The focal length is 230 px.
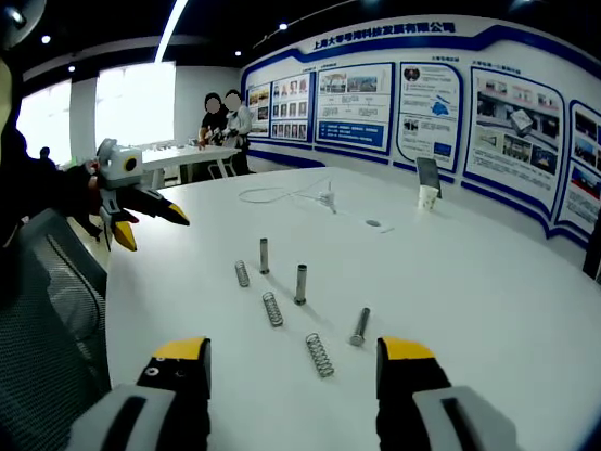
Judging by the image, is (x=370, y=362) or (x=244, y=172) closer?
(x=370, y=362)

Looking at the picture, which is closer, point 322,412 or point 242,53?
point 322,412

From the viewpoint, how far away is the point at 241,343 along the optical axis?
0.735ft

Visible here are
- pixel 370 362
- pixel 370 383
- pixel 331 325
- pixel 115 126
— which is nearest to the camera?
pixel 370 383

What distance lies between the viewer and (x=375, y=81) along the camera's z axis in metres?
2.023

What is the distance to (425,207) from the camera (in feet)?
2.298

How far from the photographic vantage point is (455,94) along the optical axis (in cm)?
143.4

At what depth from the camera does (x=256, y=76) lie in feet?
12.051

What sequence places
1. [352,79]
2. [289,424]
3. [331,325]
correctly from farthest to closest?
[352,79]
[331,325]
[289,424]

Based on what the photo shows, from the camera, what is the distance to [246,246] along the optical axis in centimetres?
42.7

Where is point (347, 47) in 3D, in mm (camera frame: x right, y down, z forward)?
(585, -2172, 2111)

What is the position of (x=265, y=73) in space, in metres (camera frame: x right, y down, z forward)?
(-0.619, -2.782, 3.460)

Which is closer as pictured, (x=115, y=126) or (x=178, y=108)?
(x=115, y=126)

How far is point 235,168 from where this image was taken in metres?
2.587

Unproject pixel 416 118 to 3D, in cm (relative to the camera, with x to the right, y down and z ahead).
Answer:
(111.4, -103.5, 183.0)

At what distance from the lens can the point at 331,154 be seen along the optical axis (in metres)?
2.844

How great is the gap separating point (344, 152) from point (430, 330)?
2658mm

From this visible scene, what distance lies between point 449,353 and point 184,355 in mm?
286

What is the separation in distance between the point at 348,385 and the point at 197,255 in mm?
325

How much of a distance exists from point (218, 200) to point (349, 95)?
236.3cm

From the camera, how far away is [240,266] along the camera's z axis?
35.0 centimetres

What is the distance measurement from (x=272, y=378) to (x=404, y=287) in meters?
0.246

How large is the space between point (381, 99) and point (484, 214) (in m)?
1.535
